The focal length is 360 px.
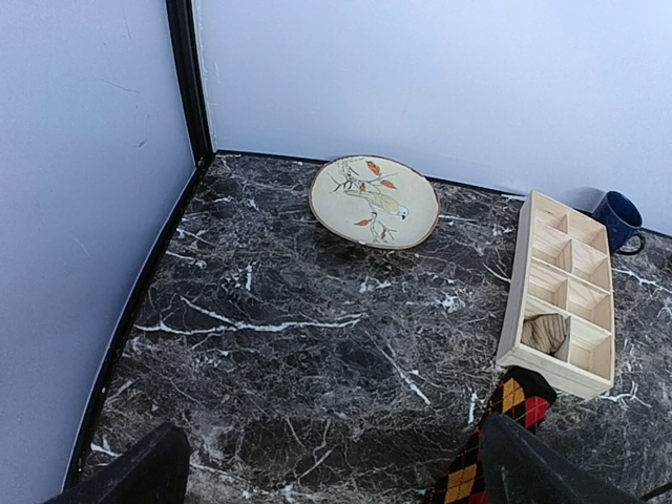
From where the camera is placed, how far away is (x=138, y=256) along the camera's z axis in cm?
48.8

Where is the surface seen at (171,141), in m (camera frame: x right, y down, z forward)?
(-0.257, -0.186, 0.541)

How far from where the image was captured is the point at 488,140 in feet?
1.808

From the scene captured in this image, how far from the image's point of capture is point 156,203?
0.524m

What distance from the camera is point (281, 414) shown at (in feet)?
1.177

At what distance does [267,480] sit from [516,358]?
0.312 meters

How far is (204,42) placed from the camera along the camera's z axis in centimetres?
48.3

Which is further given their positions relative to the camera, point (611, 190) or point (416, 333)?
point (611, 190)

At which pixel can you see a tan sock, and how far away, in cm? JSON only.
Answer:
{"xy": [544, 333], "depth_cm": 39.3}

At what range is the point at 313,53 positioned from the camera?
48.5 centimetres

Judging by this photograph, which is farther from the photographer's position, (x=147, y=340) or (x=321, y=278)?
(x=321, y=278)

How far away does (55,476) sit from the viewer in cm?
29.0

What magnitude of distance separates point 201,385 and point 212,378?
16 millimetres

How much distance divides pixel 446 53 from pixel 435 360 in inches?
16.72

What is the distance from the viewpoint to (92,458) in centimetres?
29.8

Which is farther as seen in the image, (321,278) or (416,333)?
(321,278)

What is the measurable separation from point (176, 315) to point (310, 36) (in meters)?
0.431

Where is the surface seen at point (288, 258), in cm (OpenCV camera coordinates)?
(-5.2, 0.7, 48.6)
